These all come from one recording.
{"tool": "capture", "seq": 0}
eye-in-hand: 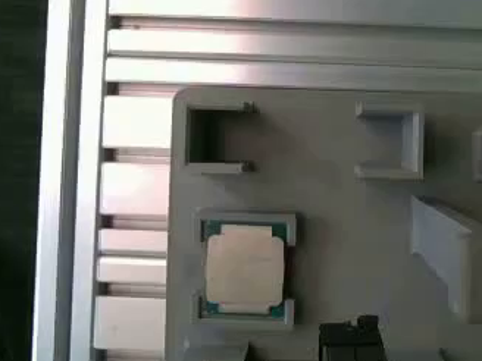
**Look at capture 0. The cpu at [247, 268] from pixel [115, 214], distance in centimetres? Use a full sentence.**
The real-world distance between the cpu at [247, 268] and pixel [115, 214] is approximately 9.1 cm.

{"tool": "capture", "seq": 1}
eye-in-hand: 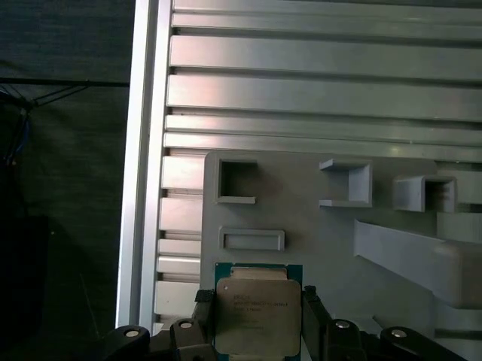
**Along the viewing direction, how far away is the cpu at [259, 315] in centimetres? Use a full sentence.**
The cpu at [259, 315] lies at roughly 14.8 cm from the camera.

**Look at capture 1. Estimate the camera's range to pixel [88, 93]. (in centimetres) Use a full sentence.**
Pixel [88, 93] sits 117.5 cm from the camera.

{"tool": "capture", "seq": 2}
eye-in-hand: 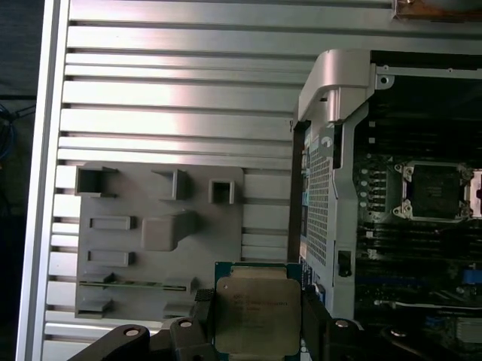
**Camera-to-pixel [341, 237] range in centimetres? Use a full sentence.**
In this image, the depth of pixel [341, 237] is roughly 22.7 cm.

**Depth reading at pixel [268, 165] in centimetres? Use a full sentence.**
The depth at pixel [268, 165] is 40.4 cm.

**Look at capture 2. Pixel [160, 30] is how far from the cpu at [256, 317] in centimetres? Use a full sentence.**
A straight line from the cpu at [256, 317] to pixel [160, 30] would be 40.9 cm long.

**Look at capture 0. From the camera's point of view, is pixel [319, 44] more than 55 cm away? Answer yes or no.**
no

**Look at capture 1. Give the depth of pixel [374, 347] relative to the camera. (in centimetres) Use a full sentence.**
In camera coordinates, pixel [374, 347] has a depth of 10.8 cm.

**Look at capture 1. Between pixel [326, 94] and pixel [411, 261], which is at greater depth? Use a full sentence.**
Of the two, pixel [326, 94] and pixel [411, 261], the farther is pixel [326, 94].

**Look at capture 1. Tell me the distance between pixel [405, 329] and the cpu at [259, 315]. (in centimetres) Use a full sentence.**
The vector from pixel [405, 329] to the cpu at [259, 315] has a length of 6.6 cm.

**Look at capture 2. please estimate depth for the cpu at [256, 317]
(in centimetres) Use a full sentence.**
The range from the camera to the cpu at [256, 317] is 14.9 cm.

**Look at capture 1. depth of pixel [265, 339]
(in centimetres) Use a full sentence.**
By my estimate, pixel [265, 339] is 14.7 cm from the camera.

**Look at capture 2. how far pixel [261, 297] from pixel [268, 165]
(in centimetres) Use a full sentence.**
The straight-line distance between pixel [261, 297] and pixel [268, 165] is 26.8 cm.

